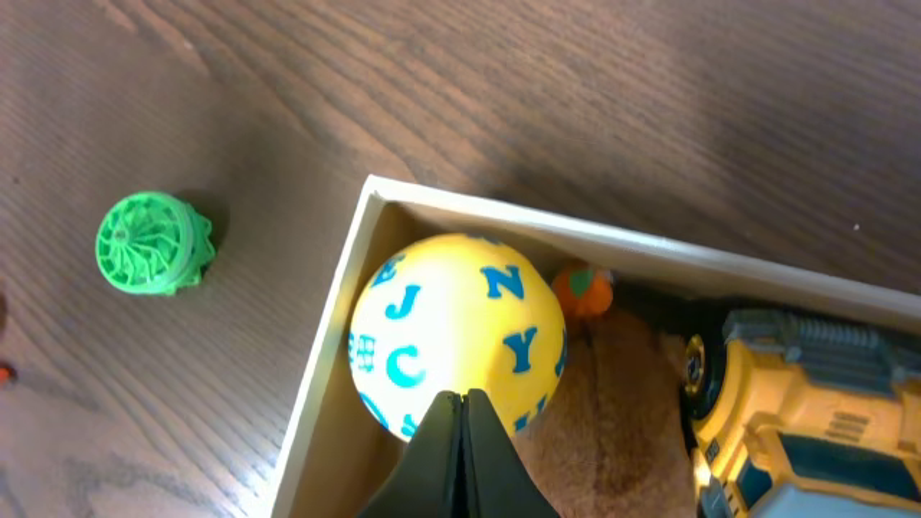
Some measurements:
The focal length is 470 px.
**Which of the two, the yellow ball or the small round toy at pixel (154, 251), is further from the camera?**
the small round toy

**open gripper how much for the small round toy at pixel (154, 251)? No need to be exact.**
~5 cm

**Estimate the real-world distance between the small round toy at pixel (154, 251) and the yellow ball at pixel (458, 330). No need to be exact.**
~18 cm

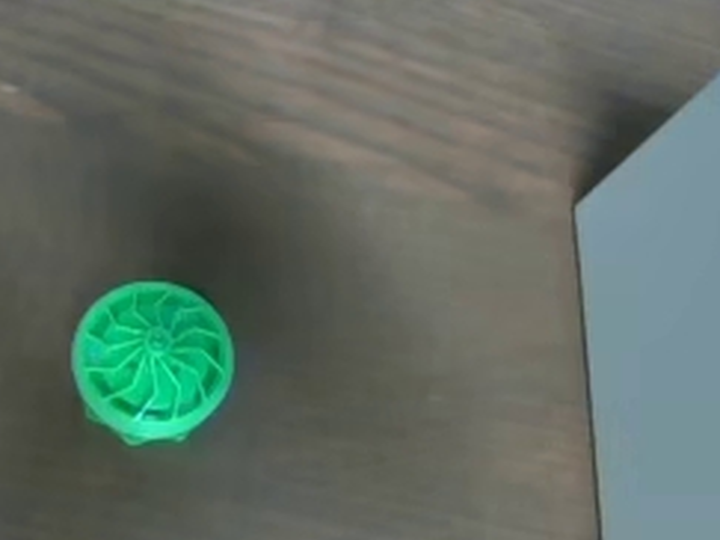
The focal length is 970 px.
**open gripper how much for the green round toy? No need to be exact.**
~5 cm

